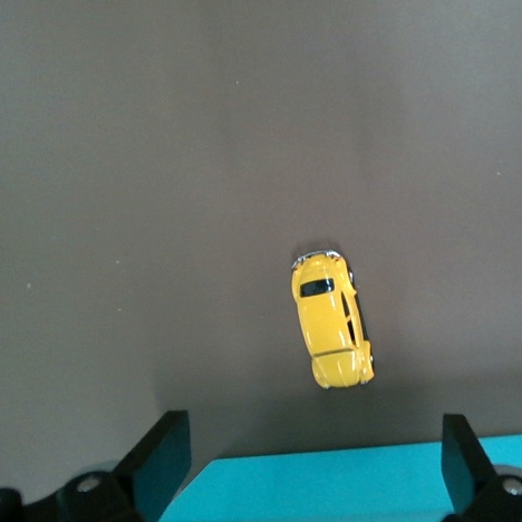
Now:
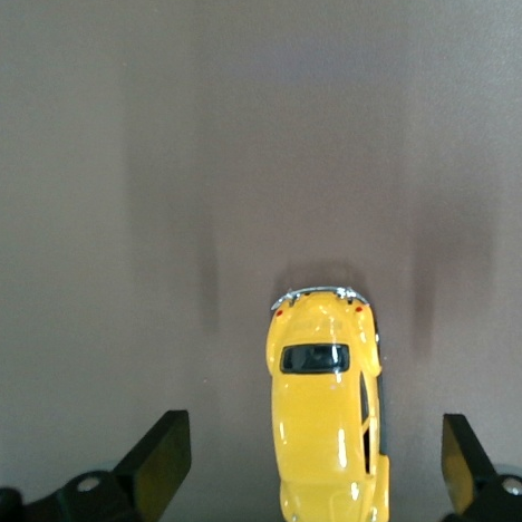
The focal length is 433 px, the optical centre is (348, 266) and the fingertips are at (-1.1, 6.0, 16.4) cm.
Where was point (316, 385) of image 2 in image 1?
[319, 301]
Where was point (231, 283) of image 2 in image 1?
[267, 258]
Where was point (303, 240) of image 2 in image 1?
[303, 228]
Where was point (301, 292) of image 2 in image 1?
[306, 256]
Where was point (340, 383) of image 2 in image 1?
[331, 297]
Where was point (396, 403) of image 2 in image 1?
[368, 311]
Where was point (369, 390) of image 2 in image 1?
[348, 301]
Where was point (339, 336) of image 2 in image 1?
[328, 274]
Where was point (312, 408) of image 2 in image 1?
[319, 313]
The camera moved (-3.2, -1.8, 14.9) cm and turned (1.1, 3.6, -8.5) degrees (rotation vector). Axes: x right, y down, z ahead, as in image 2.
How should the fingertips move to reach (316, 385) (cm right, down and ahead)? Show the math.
Same point in image 1: (319, 301)
Lens distortion: small
With the camera's turn undone = (319, 301) rotated by (-1.1, -3.6, 8.5) degrees = (286, 303)
Shift in y = 303 - 385 = -82 px
Pixels from centre = 303 - 266 = 37 px
Depth = (focal length * move down - pixels from centre * move ahead) / shift = (433 * (-1.8) - 37 * 14.9) / (-82) = (-779.4 - 551.3) / (-82) = -1330.7 / (-82) = 16.2 cm
Right of the camera = (x - centre x) * depth / focal length = (316 - 348) * 16.2 / 433 = -1.2 cm
Down from the camera = (y - centre y) * depth / focal length = (385 - 266) * 16.2 / 433 = 4.5 cm
Offset = (right, down, depth) - fingertips = (-1.2, 4.5, 16.2) - (-1.1, 6.0, 16.4) = (-0.1, -1.5, -0.2) cm
Is that point where the fingertips would close? maybe
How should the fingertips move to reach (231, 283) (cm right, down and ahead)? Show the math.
Same point in image 1: (267, 258)
Lens distortion: small
With the camera's turn undone = (267, 258) rotated by (-1.1, -3.6, 8.5) degrees = (240, 252)
Shift in y = 252 - 283 = -31 px
Pixels from centre = 252 - 266 = -14 px
Depth = (focal length * move down - pixels from centre * move ahead) / shift = (433 * (-1.8) - (-14) * 14.9) / (-31) = (-779.4 - (-208.6)) / (-31) = -570.8 / (-31) = 18.4 cm
Right of the camera = (x - centre x) * depth / focal length = (231 - 348) * 18.4 / 433 = -5.0 cm
Down from the camera = (y - centre y) * depth / focal length = (283 - 266) * 18.4 / 433 = 0.7 cm
Offset = (right, down, depth) - fingertips = (-5.0, 0.7, 18.4) - (-1.1, 6.0, 16.4) = (-3.9, -5.3, 2.0) cm
Is that point where the fingertips would close? no
